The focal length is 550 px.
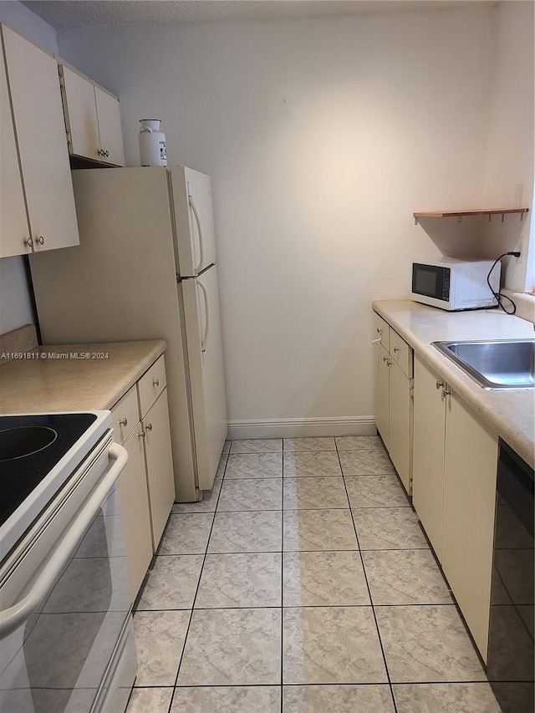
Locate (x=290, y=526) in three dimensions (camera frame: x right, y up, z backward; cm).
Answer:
(11, -81, -263)

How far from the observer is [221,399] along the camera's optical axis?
340 centimetres

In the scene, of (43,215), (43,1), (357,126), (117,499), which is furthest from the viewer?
(357,126)

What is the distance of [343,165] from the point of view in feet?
10.7

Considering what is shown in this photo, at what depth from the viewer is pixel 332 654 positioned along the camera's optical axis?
186 centimetres

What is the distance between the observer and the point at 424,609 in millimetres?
2033

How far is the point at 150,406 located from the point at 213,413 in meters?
0.75

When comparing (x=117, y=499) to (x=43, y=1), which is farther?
(x=43, y=1)

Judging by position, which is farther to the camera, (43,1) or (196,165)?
(196,165)

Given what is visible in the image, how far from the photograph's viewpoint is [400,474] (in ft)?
9.27

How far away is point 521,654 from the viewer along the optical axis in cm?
139

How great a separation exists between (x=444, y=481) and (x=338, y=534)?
707 millimetres

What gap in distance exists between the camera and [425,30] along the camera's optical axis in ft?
10.0

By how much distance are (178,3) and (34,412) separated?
88.5 inches

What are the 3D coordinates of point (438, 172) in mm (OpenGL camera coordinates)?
(1012, 1088, -3246)

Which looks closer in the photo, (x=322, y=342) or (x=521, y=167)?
(x=521, y=167)

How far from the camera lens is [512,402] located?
1.54m

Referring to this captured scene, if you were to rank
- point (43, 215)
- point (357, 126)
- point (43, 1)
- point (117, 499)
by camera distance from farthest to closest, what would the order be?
point (357, 126) → point (43, 1) → point (43, 215) → point (117, 499)

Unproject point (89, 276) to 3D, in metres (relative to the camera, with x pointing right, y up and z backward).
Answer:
(-0.85, 0.38, -2.62)

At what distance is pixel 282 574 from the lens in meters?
2.29

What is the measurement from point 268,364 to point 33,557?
2.52 metres

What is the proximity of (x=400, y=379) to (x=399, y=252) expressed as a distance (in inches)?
39.8

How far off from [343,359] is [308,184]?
1105mm
